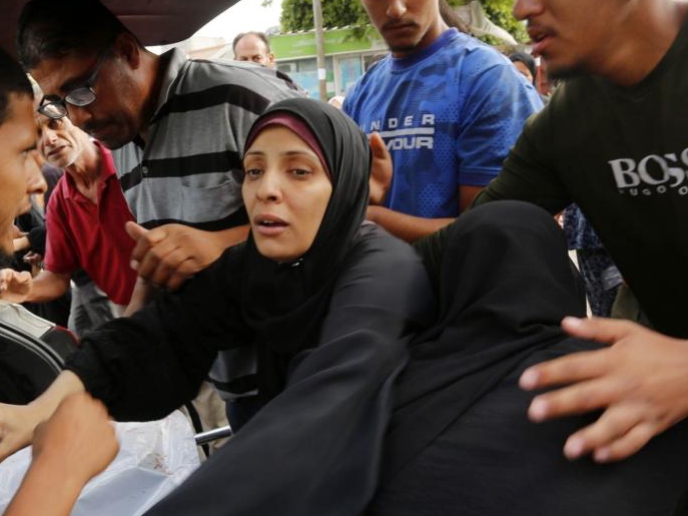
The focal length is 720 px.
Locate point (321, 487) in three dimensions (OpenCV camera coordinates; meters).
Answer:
(-0.04, 0.37, 1.16)

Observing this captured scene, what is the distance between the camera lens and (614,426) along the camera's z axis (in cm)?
118

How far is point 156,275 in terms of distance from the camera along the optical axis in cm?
190

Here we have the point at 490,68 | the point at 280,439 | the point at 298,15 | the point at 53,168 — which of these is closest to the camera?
the point at 280,439

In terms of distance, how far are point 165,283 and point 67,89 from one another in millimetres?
646

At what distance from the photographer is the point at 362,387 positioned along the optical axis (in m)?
1.30

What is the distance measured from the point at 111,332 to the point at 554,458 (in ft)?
3.70

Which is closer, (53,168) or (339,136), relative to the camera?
(339,136)

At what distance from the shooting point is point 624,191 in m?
1.75

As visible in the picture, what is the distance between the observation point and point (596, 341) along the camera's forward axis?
1325 mm

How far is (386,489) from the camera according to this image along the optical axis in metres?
1.23

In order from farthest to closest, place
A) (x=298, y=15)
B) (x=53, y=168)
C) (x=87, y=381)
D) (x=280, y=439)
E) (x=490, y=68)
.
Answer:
(x=298, y=15) > (x=53, y=168) > (x=490, y=68) > (x=87, y=381) > (x=280, y=439)

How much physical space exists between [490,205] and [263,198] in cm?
54

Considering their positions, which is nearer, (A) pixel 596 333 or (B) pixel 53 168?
(A) pixel 596 333

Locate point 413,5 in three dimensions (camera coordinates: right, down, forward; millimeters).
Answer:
(244, -912, 2717)

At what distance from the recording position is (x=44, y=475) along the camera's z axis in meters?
1.06

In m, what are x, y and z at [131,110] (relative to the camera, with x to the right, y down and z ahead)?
(-0.64, -0.44, 2.16)

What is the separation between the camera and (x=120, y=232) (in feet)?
8.89

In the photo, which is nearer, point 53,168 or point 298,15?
point 53,168

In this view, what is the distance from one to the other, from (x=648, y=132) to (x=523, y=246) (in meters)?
0.46

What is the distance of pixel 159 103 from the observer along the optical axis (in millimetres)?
2231

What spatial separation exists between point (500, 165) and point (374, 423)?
1471 mm

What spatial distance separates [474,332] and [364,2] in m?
1.85
